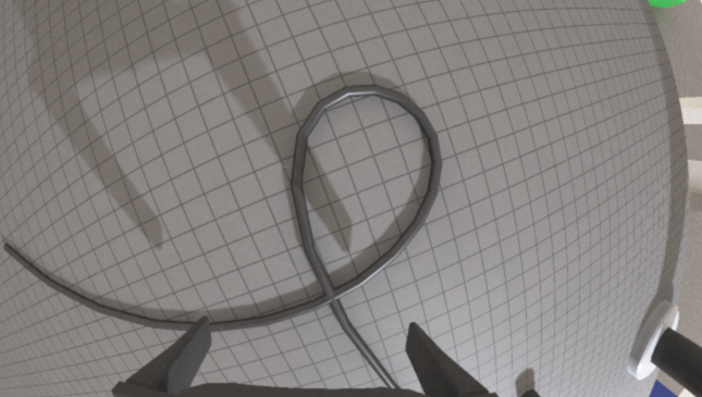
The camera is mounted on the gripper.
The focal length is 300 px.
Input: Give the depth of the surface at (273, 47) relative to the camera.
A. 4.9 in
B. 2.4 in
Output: A
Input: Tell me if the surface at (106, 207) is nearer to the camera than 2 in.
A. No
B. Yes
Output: A
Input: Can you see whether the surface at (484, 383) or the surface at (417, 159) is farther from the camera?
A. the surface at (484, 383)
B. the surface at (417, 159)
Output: A
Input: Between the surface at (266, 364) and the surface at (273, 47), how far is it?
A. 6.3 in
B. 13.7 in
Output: A
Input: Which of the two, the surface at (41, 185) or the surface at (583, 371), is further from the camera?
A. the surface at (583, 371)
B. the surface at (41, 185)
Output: A
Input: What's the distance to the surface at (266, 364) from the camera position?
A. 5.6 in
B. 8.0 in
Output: A
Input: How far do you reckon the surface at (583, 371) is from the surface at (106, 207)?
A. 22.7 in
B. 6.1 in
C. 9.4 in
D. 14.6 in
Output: D
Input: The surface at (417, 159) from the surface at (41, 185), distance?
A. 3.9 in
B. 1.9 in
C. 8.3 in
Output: C
